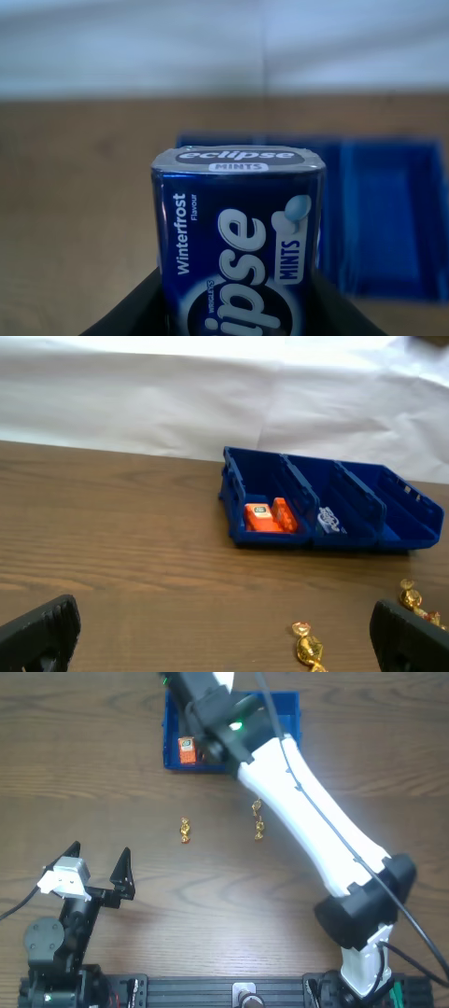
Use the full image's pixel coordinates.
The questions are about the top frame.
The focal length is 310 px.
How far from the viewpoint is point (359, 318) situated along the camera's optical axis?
6.3cm

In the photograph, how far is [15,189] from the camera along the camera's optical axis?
1.552 feet

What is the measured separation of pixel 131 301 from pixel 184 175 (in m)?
0.032

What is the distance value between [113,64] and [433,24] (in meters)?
0.415

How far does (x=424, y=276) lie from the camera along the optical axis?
12.88 inches

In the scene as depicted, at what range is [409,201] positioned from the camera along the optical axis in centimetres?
36.9

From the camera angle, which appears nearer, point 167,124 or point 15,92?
point 167,124

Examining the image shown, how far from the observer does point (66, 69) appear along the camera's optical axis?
0.485 m

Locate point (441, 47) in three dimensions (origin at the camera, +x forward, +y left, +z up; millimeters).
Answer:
(355, -265, 146)

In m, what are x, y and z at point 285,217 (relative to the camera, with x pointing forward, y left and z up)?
(0.066, -0.013, -0.011)

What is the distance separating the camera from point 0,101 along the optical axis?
0.549 metres

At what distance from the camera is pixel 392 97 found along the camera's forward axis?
43.8cm

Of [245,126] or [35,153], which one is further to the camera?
[35,153]

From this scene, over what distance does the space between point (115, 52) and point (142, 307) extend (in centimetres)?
43.0

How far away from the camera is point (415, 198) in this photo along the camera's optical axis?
0.359 meters

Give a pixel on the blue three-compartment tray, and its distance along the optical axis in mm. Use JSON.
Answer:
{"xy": [396, 215], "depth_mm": 367}

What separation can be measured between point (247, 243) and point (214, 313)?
1.7 centimetres

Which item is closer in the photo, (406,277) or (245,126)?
(406,277)

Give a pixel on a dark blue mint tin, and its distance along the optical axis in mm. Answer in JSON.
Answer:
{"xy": [240, 237], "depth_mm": 68}
